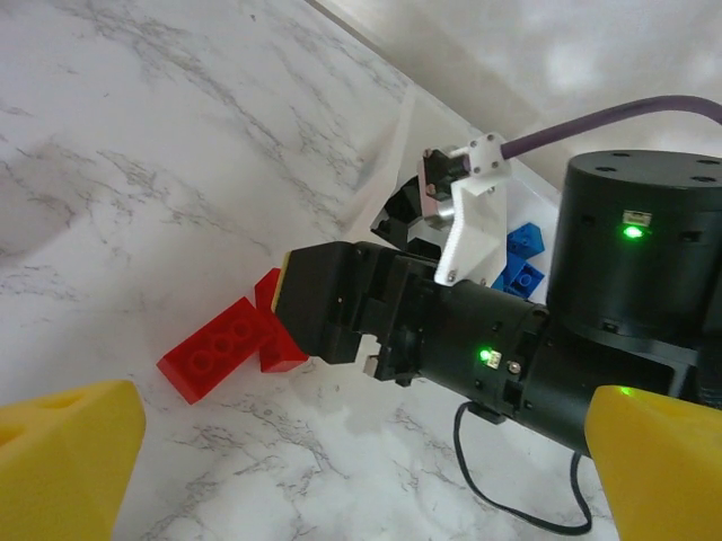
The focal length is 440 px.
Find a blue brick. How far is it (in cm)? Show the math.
Location: (525, 242)
Edge pixels: (518, 227), (531, 256)
Size in pixels = sqrt((531 - 518)^2 + (256 - 227)^2) = 32 px
Actual size ≈ 3.6 cm
Depth = focal length * actual size / size in pixels = 440 * 3.6 / 32 = 49.5 cm
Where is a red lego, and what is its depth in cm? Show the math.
Location: (196, 365)
Edge pixels: (174, 384), (259, 312)
Size in pixels = sqrt((259 - 174)^2 + (384 - 312)^2) = 111 px
Actual size ≈ 6.6 cm
Depth = focal length * actual size / size in pixels = 440 * 6.6 / 111 = 26.2 cm
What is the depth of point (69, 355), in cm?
23.4
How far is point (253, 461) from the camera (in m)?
0.267
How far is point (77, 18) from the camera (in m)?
0.324
